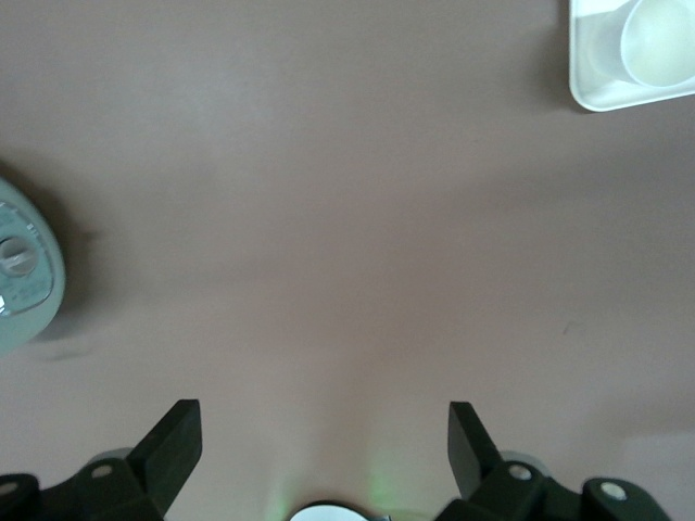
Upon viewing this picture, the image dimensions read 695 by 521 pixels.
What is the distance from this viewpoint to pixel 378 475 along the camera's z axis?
0.635 metres

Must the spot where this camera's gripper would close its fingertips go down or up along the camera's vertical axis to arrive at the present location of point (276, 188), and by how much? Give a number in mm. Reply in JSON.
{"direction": "up", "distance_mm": 148}

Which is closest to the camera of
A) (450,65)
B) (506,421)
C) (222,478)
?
(450,65)

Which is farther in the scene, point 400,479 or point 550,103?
point 400,479

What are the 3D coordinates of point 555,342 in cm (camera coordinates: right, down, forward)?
(25.4, 9.6, 52.1)

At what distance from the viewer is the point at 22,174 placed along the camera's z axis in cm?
48.6

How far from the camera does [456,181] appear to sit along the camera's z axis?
1.483 ft

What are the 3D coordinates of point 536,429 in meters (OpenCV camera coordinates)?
(0.257, 0.227, 0.578)

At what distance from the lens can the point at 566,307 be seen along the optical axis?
0.501 meters

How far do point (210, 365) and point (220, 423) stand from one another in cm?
10.6

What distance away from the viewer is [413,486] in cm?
63.9

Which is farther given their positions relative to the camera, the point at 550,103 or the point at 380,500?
the point at 380,500

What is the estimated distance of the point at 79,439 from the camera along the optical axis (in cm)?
65.4

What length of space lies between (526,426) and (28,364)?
2.331ft

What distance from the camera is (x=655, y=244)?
0.463 metres

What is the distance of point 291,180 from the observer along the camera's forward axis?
1.527 feet

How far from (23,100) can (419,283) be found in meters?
0.483

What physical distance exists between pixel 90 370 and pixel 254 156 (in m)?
0.404

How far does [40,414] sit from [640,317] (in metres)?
0.849

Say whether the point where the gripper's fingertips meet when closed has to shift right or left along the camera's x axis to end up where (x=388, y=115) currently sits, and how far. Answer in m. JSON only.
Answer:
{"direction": "right", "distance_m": 0.049}

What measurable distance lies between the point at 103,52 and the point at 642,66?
0.526 m

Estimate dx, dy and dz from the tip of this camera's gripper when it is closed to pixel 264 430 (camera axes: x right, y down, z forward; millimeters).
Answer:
(-117, 181, 452)

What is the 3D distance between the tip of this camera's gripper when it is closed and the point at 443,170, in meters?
0.346

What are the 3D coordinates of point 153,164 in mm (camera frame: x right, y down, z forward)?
(-221, -113, 470)

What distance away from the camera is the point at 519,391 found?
1.818ft

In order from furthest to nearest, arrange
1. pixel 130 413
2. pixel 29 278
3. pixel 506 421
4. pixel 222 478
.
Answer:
pixel 222 478 > pixel 130 413 > pixel 506 421 > pixel 29 278
